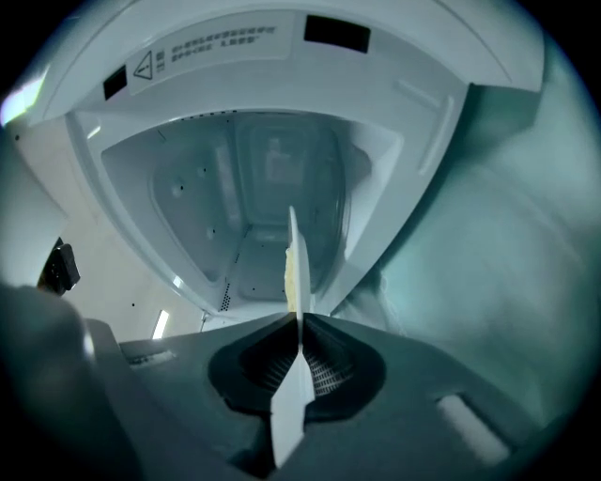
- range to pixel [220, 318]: 0.230 metres
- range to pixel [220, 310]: 0.235 metres
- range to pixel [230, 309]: 0.241 metres
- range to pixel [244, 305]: 0.252 metres
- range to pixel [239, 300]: 0.257 metres
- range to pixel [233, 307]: 0.244 metres
